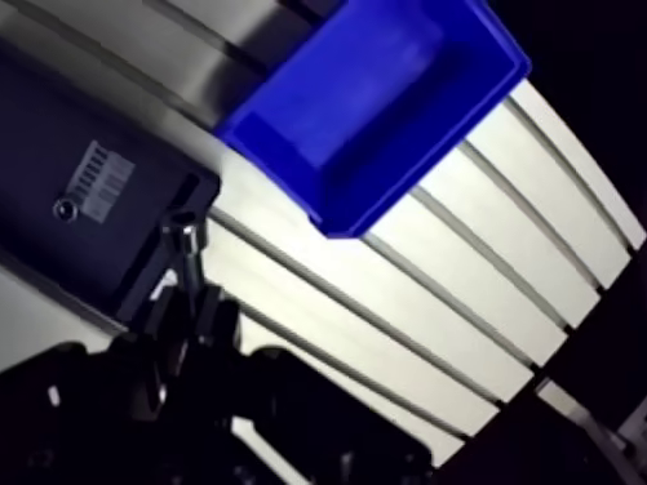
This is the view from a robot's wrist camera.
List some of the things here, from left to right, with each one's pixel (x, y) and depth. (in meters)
small metal nut: [65, 209], 0.328 m
blue plastic bin: [382, 90], 0.325 m

